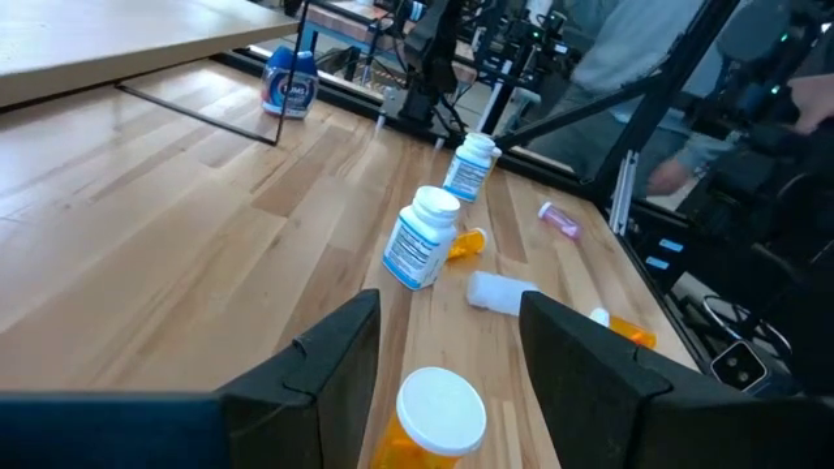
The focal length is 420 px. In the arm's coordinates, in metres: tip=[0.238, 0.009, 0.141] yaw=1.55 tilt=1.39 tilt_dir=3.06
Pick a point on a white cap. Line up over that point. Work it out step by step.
White cap: pixel (437, 416)
Going straight down, the gripper lands: below the picture
Gap right in the picture: about 0.032 m
Gap up in the picture: about 0.044 m
Picture right, in the arm's axes = (cos(yaw), sin(yaw)) = (cos(1.55), sin(1.55)) = (0.021, 1.000)
Picture up, in the arm's axes = (-sin(yaw), cos(yaw)) = (-1.000, 0.021)
Move = gap right * picture right + gap up * picture up = 0.032 * (0.021, 1.000) + 0.044 * (-1.000, 0.021) = (-0.043, 0.033) m
New position = tip + move = (0.238, 0.009) + (-0.043, 0.033) = (0.195, 0.042) m
Distance to move = sqrt((-0.043)^2 + 0.033^2) = 0.054 m
Lined up before moving (within 0.02 m)? 0.054 >= 0.02, so no
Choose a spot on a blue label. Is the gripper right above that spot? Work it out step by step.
Blue label: pixel (420, 241)
Going straight down, the gripper lands: below the picture
Gap right in the picture: about 0.027 m
Gap up in the picture: about 0.223 m
Picture right, in the arm's axes = (cos(yaw), sin(yaw)) = (cos(1.55), sin(1.55)) = (0.021, 1.000)
Picture up, in the arm's axes = (-sin(yaw), cos(yaw)) = (-1.000, 0.021)
Move = gap right * picture right + gap up * picture up = 0.027 * (0.021, 1.000) + 0.223 * (-1.000, 0.021) = (-0.222, 0.032) m
New position = tip + move = (0.238, 0.009) + (-0.222, 0.032) = (0.016, 0.041) m
Distance to move = sqrt((-0.222)^2 + 0.032^2) = 0.224 m
Lined up (within 0.02 m)? 0.224 >= 0.02, so no
